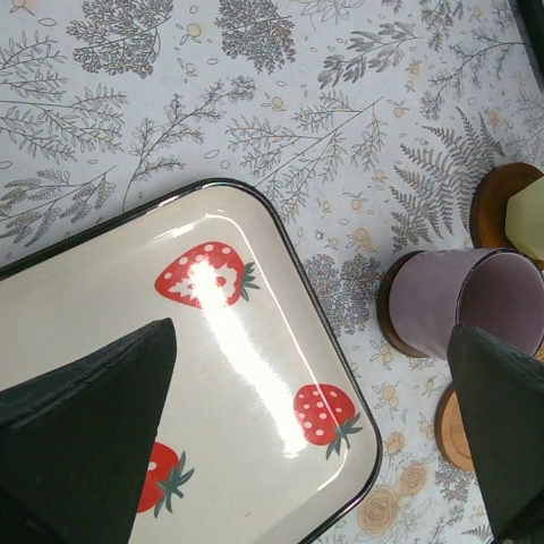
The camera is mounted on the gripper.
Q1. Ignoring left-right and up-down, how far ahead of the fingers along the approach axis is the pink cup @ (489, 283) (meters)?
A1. Close to 0.156 meters.

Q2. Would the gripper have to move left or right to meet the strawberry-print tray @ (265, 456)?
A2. It's left for the strawberry-print tray @ (265, 456).

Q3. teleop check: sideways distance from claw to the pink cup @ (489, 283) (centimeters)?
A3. 13.3 centimeters right or so.

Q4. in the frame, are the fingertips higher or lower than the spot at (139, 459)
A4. In the frame, the fingertips appear higher than the spot at (139, 459).

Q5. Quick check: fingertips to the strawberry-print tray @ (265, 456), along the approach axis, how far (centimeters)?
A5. 4.6 centimeters forward.

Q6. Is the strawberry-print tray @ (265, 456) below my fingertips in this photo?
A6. Yes.

